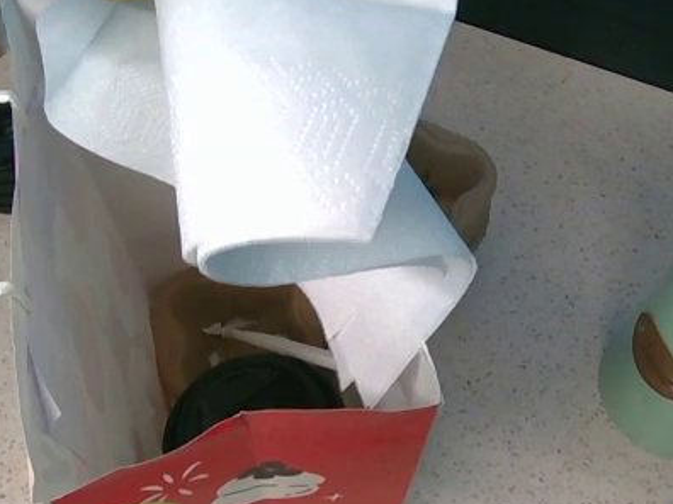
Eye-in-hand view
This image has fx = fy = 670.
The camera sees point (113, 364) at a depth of 12.1 inches.
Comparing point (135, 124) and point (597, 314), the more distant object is point (597, 314).
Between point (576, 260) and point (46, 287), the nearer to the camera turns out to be point (46, 287).
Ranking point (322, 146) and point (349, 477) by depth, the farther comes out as point (349, 477).
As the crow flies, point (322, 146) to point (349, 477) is 6.1 inches.
